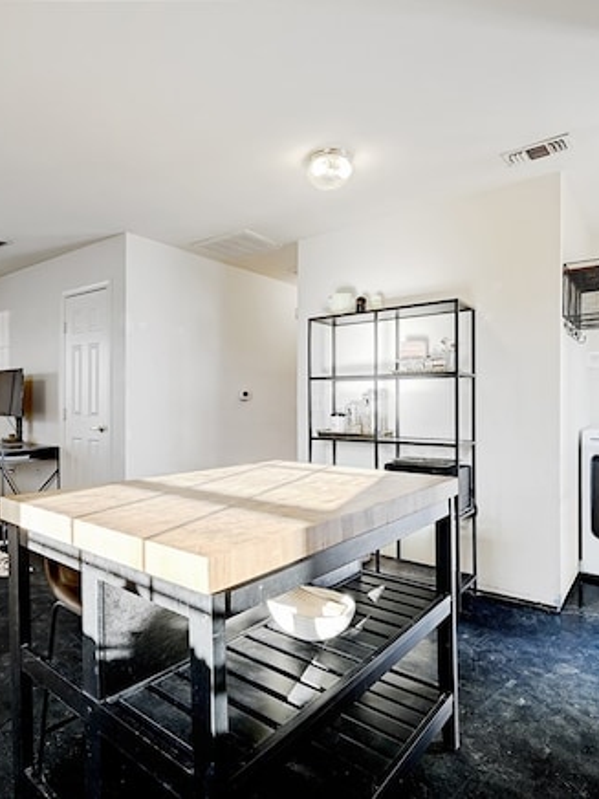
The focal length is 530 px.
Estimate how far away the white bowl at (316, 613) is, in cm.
149.3
